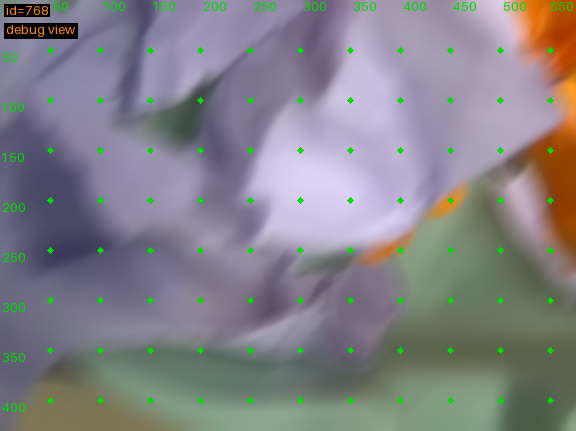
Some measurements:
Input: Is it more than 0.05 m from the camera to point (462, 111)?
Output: yes
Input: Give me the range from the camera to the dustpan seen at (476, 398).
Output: 0.083 m
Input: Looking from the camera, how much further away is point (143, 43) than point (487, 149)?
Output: 0.025 m
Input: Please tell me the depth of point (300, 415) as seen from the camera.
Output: 0.086 m
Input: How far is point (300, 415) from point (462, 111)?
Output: 0.045 m
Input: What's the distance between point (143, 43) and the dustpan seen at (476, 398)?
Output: 0.071 m
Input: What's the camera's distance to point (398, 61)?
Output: 0.078 m
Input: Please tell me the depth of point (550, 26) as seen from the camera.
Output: 0.082 m
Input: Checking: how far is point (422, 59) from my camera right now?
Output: 0.076 m
